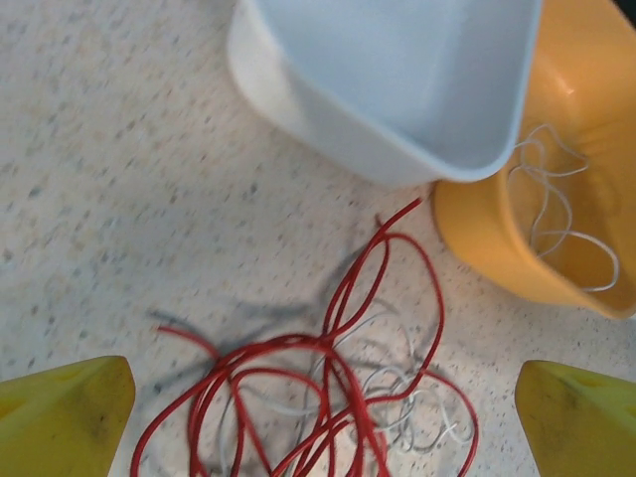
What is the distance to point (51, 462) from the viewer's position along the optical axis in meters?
0.07

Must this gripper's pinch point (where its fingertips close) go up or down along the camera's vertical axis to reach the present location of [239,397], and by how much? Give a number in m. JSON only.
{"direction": "down", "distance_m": 0.041}

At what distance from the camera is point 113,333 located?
0.16m

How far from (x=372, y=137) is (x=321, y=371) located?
125mm

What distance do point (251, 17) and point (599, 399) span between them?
156 millimetres

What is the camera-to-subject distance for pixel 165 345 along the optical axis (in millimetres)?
173

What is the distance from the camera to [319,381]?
0.21 m

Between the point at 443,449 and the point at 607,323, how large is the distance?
23.5 centimetres

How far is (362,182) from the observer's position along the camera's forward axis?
24.1 centimetres

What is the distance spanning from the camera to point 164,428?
16.8 cm

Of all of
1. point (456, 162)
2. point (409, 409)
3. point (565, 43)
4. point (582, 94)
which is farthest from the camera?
point (582, 94)

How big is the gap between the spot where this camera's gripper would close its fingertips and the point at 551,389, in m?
0.05

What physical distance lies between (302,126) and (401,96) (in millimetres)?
101

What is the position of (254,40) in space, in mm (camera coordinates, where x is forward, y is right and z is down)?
(155, -25, -80)

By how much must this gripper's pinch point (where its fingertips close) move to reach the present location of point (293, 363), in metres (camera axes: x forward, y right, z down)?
(0.109, -0.014, 0.031)

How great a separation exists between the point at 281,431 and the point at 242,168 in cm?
13.6

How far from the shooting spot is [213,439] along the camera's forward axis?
177mm

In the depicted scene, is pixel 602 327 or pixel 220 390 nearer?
pixel 220 390

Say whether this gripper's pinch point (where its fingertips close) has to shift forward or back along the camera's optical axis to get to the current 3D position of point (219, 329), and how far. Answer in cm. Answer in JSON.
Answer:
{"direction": "forward", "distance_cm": 9.2}

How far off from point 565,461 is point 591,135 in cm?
36.0

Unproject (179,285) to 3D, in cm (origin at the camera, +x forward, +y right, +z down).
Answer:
(17.9, -6.4, 2.2)

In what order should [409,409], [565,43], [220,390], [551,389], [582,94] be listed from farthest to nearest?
[582,94] → [565,43] → [409,409] → [220,390] → [551,389]

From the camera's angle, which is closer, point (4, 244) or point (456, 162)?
point (4, 244)

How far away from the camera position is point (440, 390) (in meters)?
0.25

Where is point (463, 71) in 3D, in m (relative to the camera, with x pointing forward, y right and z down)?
(0.267, 0.101, -0.116)

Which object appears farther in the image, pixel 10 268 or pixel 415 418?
pixel 415 418

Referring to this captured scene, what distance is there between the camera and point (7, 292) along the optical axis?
14.8 centimetres
